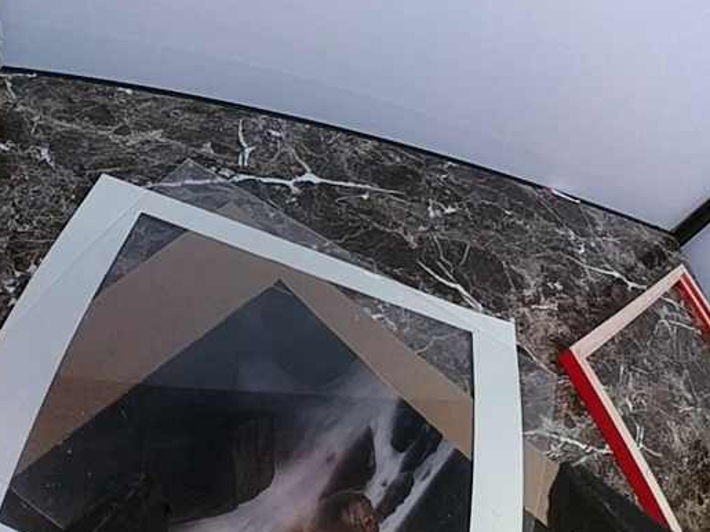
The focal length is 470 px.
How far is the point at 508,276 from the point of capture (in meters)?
0.490

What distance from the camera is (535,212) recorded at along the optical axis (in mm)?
590

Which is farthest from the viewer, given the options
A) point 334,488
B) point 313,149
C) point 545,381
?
point 313,149

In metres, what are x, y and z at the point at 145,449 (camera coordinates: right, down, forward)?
(-0.128, 0.114, 0.257)

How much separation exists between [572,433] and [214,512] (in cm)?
32.8

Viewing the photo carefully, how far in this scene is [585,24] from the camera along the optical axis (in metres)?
0.453

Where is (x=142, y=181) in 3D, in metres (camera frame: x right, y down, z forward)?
(-0.182, -0.072, 0.374)

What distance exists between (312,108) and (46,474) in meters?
0.447

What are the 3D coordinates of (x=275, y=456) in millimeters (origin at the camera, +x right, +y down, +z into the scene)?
(-52, 125, 289)

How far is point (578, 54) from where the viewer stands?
1.601ft

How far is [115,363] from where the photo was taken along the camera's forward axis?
28.1 centimetres

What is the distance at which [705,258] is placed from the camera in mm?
780

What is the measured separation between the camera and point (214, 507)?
254 millimetres

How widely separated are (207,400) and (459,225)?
0.328 meters

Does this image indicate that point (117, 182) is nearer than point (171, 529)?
No

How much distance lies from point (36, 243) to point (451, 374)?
0.348m

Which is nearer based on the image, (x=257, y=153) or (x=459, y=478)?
(x=459, y=478)

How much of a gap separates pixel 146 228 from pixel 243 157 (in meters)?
0.128

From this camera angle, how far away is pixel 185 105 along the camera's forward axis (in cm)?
44.7

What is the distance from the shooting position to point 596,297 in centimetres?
54.2

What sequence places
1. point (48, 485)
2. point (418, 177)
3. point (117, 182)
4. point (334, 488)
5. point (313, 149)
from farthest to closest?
1. point (418, 177)
2. point (313, 149)
3. point (117, 182)
4. point (334, 488)
5. point (48, 485)

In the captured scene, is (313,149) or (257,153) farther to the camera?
(313,149)

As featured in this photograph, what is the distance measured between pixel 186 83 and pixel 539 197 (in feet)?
1.563
